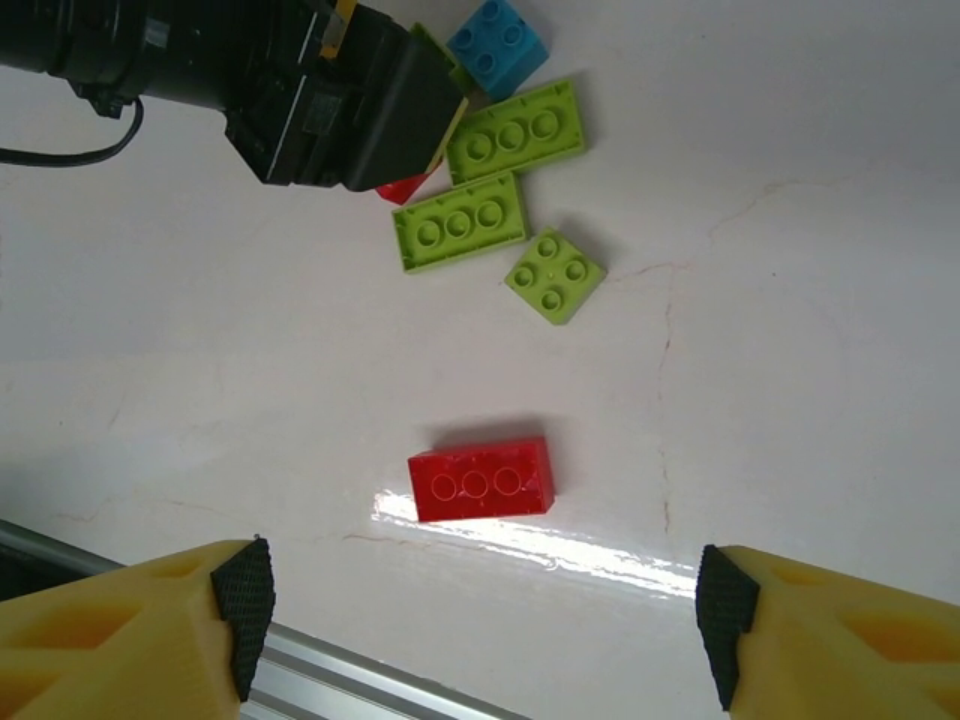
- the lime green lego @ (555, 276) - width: 3 centimeters
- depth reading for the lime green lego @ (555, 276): 26 centimeters
